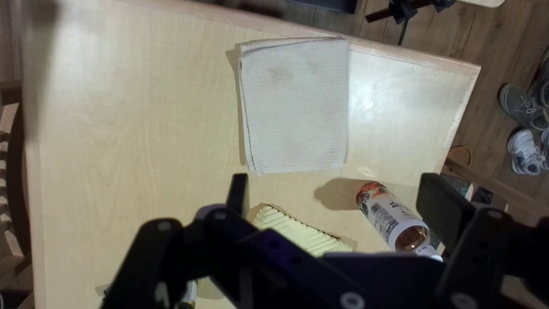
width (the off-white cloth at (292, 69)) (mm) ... 182
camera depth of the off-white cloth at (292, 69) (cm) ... 52
